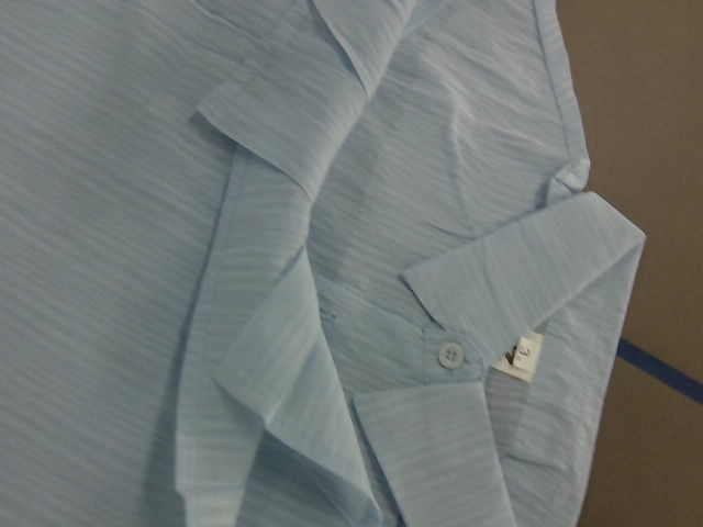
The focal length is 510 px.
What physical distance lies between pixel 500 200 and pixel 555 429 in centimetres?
11.9

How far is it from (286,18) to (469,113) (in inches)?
4.38

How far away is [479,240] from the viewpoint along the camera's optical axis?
26.2 cm

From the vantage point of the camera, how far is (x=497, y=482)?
0.777ft

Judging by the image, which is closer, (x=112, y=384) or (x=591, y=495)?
(x=112, y=384)

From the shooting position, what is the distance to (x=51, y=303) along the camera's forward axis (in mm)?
219

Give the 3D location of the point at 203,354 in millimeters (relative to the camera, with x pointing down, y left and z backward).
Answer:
(41, 66, -226)

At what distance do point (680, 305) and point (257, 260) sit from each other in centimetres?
22.9

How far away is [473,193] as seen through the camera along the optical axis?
267mm

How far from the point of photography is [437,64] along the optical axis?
0.927 feet

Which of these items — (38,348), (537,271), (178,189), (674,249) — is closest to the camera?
(38,348)

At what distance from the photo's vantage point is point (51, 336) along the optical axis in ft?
0.708

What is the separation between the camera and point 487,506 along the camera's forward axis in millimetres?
233

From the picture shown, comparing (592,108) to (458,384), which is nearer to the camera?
(458,384)

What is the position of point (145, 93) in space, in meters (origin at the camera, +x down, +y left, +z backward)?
(-0.082, 0.101, -0.246)

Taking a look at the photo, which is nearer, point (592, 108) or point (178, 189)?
point (178, 189)

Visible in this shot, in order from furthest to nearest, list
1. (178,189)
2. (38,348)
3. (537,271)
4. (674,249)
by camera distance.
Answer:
(674,249), (537,271), (178,189), (38,348)

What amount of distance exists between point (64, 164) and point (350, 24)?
163 mm

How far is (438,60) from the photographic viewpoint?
0.283m

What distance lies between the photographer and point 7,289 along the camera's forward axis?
21.6 cm

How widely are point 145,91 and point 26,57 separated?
5.6 centimetres

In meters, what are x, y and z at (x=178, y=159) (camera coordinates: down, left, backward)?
(-0.049, 0.083, -0.243)

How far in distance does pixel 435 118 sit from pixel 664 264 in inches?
5.93
